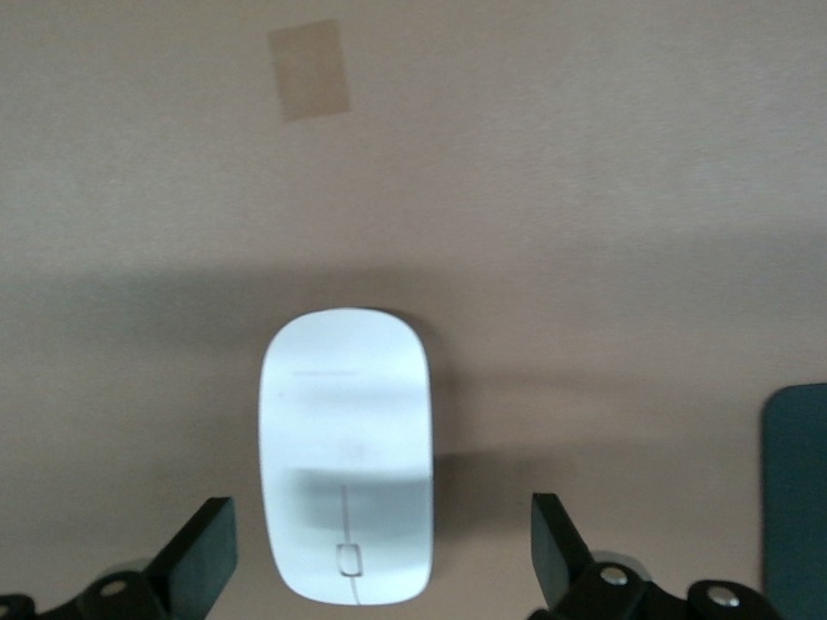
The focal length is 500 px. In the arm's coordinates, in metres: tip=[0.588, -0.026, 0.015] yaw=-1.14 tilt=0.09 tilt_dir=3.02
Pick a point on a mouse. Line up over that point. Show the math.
Mouse: pixel (345, 435)
Spot straight below the gripper: (388, 494)
Error right in the image ≈ -0.015 m
Error up in the image ≈ 0.021 m
Image right, in the arm's axes = (cos(yaw), sin(yaw)) = (cos(-1.14), sin(-1.14)) = (0.418, -0.909)
Image up, in the arm's axes = (-sin(yaw), cos(yaw)) = (0.909, 0.418)
Move = error right × image right + error up × image up = -0.015 × (0.418, -0.909) + 0.021 × (0.909, 0.418) = (0.013, 0.022) m
Target = tip + move = (0.588, -0.026) + (0.013, 0.022) = (0.601, -0.004) m
Length of the move = √(0.013² + 0.022²) = 0.026 m
Lined up already (within 0.02 m)? 0.026 ≥ 0.02, so no
